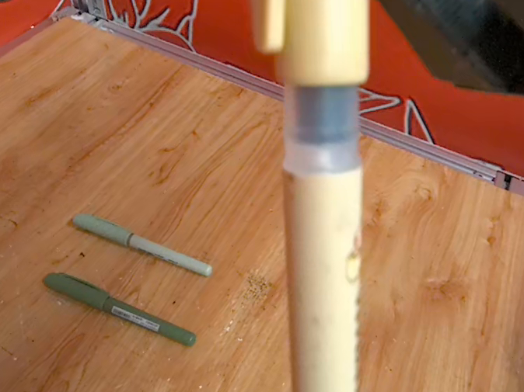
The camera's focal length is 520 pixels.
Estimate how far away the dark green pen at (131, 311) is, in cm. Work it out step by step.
Physical span ≈ 14.3 cm
Edge pixels: (46, 276), (195, 338)
Span in pixels = √((195 - 46)² + (338 - 276)²) = 161 px
Depth = focal length × physical span / span in pixels = 520 × 14.3 / 161 = 46.2 cm
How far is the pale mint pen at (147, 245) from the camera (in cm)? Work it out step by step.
Physical span ≈ 14.4 cm
Edge pixels: (73, 216), (211, 270)
Span in pixels = √((211 - 73)² + (270 - 216)²) = 148 px
Depth = focal length × physical span / span in pixels = 520 × 14.4 / 148 = 50.6 cm
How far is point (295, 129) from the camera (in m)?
0.077
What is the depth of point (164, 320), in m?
0.446
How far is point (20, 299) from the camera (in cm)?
44.4
